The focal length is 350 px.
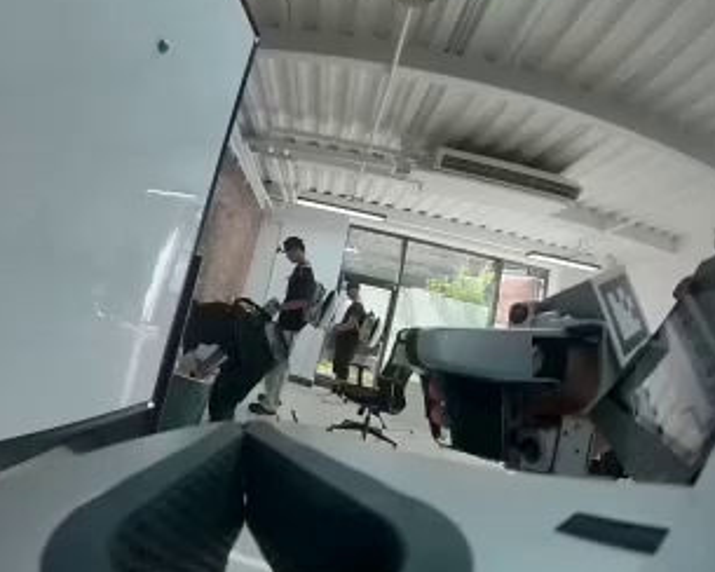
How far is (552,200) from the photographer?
3.65 m

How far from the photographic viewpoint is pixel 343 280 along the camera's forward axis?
4873 millimetres

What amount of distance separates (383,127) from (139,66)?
11.423ft

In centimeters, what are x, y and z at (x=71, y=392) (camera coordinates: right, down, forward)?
(-39.5, 17.1, 39.1)

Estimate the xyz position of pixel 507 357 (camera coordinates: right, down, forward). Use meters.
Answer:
(0.094, 0.044, 0.227)

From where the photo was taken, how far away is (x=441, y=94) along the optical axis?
2.85m

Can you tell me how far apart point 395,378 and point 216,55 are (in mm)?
3599

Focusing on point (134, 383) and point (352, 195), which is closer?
point (134, 383)

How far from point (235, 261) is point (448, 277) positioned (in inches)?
117.02

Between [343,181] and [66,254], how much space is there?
4.35 meters

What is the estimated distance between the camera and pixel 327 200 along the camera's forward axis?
458.3cm

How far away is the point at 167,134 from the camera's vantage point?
0.49 meters

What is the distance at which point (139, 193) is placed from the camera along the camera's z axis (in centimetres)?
45.5

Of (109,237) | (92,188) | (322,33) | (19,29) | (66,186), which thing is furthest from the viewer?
(322,33)

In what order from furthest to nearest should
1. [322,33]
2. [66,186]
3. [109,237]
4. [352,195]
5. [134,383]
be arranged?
[352,195] → [322,33] → [134,383] → [109,237] → [66,186]

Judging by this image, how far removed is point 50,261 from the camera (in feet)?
1.02

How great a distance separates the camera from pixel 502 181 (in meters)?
3.52

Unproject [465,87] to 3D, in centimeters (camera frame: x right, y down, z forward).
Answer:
(87.1, -142.5, 246.9)

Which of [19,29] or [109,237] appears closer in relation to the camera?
[19,29]

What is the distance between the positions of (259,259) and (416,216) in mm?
2238

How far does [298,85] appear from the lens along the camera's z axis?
9.573ft

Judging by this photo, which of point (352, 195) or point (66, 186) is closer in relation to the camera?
point (66, 186)

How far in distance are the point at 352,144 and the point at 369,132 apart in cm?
26.7
